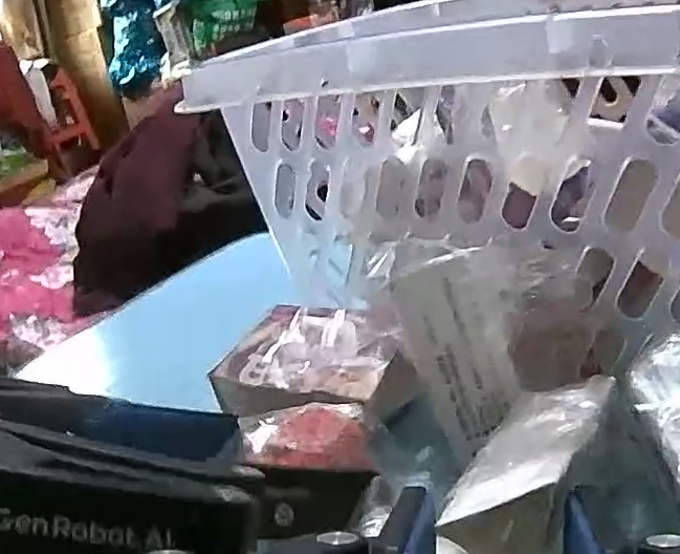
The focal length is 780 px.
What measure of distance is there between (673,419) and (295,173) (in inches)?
6.32

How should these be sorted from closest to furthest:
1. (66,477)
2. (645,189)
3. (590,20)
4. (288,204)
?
1. (66,477)
2. (590,20)
3. (645,189)
4. (288,204)

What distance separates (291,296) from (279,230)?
0.361 feet

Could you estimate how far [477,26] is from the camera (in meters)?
0.184

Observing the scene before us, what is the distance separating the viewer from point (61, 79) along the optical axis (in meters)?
3.536

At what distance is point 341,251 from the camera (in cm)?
27.7

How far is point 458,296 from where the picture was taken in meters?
0.204

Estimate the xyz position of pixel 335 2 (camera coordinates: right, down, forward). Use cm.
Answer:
(-5.1, -116.4, 321.1)

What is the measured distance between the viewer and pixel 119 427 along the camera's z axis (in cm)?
23.4

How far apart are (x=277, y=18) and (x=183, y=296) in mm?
2989

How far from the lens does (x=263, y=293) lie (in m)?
0.419

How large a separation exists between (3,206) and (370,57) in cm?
290.1

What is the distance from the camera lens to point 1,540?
0.125 meters

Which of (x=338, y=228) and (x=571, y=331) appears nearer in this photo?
(x=571, y=331)

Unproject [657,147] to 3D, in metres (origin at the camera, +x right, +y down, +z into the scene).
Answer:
(0.075, -0.032, 0.176)

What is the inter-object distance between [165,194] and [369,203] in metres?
1.062

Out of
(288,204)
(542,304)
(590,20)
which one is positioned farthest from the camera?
(288,204)

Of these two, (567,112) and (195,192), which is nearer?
(567,112)

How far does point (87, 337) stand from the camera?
0.428 metres

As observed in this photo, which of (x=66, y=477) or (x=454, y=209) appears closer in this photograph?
(x=66, y=477)

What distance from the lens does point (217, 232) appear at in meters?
1.157

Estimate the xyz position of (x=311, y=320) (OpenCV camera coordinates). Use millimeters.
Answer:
(-10, 15, 273)

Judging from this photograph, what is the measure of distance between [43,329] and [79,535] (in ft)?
4.137
